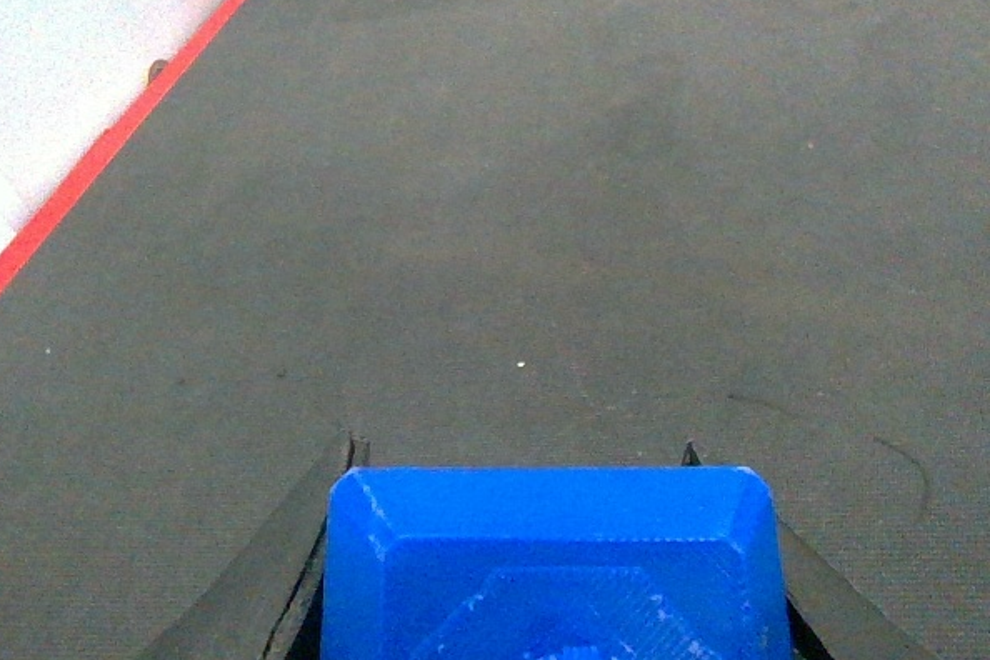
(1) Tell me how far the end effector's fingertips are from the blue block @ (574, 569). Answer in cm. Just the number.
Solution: 3.8
